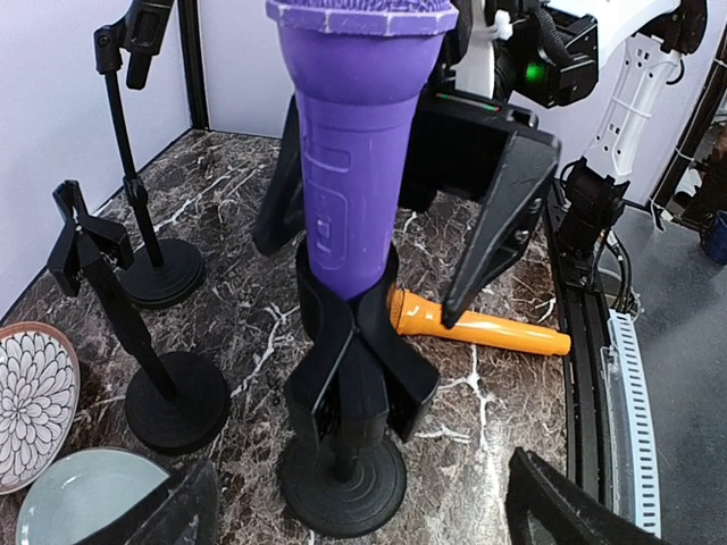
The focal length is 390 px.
If someone accidentally deleted half the image and the part of the patterned plate near <39, 362> survived, which half went, right or left?
A) left
B) right
=> B
If the orange microphone near <415, 315> were slid right in the camera's view with the gripper held still, would the two get closer?
A) yes
B) no
=> B
